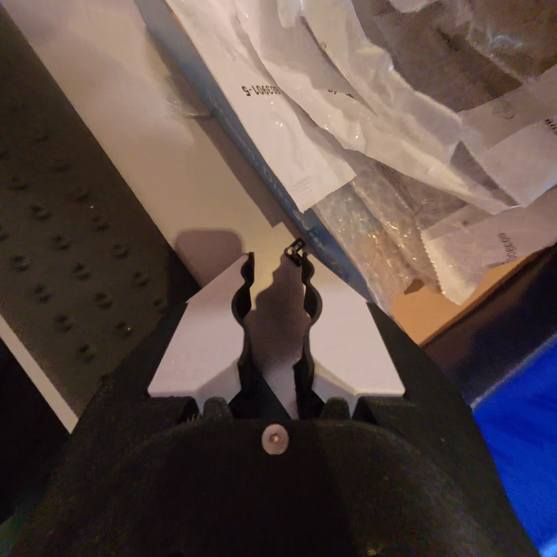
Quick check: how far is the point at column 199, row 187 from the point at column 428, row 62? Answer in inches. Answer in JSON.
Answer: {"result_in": 6.1}
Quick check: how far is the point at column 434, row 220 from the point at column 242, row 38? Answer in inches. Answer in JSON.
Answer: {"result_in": 5.5}
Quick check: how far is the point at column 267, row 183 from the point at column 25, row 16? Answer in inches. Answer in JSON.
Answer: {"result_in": 7.8}
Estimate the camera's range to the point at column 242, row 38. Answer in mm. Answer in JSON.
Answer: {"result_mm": 116}
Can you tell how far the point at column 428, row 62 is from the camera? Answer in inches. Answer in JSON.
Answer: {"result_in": 5.1}
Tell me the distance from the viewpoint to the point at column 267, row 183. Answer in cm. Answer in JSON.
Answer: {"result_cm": 16.6}
